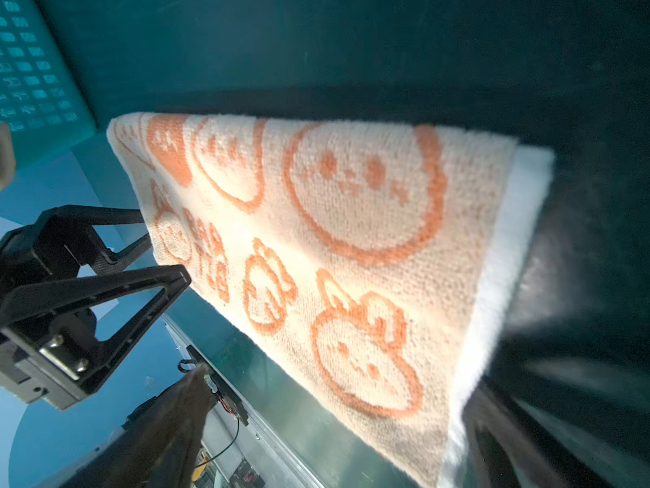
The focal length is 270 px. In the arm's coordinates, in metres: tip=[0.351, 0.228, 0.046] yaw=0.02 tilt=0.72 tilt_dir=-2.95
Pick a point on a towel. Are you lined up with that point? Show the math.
Towel: at (348, 234)
Where the gripper would land if lowered straight down: (358, 342)
Error right in the image ≈ -0.008 m
Error up in the image ≈ 0.044 m
Image right, in the arm's axes = (cos(yaw), sin(yaw)) = (cos(0.02), sin(0.02)) = (1.000, 0.020)
Image up, in the arm's axes = (-sin(yaw), cos(yaw)) = (-0.020, 1.000)
Move = error right × image right + error up × image up = -0.008 × (1.000, 0.020) + 0.044 × (-0.020, 1.000) = (-0.009, 0.044) m
New position = tip + move = (0.351, 0.228) + (-0.009, 0.044) = (0.342, 0.272) m
Length of the move = √((-0.009)² + 0.044²) = 0.045 m
Lined up (within 0.02 m)? 0.045 ≥ 0.02, so no
